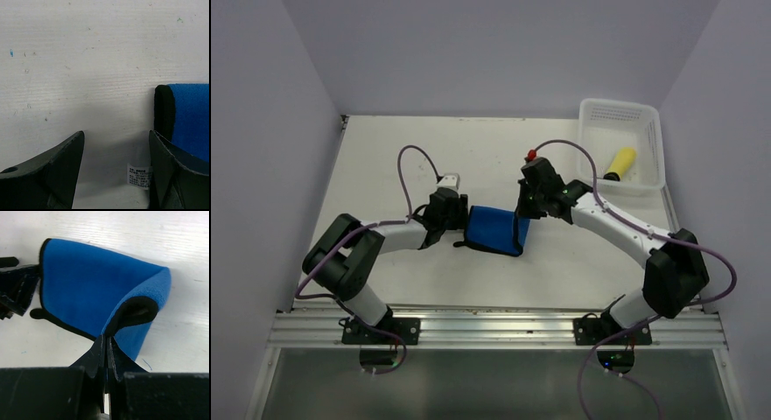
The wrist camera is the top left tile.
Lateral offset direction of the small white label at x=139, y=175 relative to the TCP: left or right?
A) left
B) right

B

